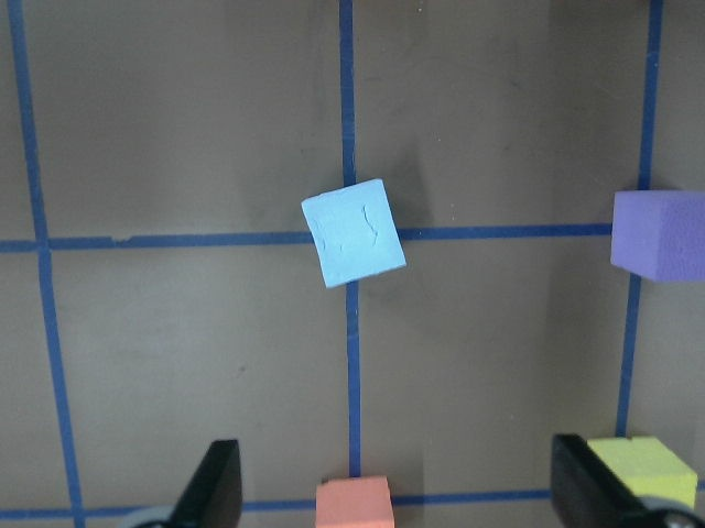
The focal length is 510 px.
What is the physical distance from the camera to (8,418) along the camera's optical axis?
1.405 feet

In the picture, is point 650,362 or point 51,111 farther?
point 650,362

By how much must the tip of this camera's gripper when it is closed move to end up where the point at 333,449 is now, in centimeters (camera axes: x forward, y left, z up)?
(28.4, 3.0, -10.3)

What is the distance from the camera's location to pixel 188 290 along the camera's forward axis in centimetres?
41.3

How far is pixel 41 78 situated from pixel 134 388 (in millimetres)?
252

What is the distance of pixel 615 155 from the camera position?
0.404 m

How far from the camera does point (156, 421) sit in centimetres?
43.4

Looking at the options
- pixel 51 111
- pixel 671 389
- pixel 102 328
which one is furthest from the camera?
pixel 671 389

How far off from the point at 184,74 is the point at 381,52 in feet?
0.484

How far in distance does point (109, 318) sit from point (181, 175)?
13.1cm

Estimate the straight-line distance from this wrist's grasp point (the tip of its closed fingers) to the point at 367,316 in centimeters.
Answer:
26.3

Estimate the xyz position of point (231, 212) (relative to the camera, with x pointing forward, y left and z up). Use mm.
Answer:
(402, 96, 40)

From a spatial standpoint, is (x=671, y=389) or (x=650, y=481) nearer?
(x=650, y=481)

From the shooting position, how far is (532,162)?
1.321 ft

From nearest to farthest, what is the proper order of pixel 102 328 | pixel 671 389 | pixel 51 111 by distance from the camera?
pixel 51 111
pixel 102 328
pixel 671 389

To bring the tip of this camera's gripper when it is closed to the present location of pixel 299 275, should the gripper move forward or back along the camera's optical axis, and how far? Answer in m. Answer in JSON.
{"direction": "forward", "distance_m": 0.254}

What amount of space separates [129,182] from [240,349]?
15.8cm

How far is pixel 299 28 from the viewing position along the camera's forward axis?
14.85 inches

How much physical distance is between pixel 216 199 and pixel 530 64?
26.2cm

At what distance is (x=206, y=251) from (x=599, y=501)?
345 mm

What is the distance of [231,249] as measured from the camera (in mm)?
408

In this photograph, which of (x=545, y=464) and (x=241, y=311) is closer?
(x=241, y=311)

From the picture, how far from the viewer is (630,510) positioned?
109 millimetres

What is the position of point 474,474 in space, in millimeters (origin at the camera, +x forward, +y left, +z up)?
(455, -106, -187)

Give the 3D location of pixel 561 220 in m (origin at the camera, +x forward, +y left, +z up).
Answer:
(0.413, -0.166, 0.035)

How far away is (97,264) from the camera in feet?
1.331

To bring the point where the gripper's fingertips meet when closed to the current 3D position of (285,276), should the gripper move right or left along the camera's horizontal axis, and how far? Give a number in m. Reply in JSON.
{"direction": "left", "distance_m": 0.067}
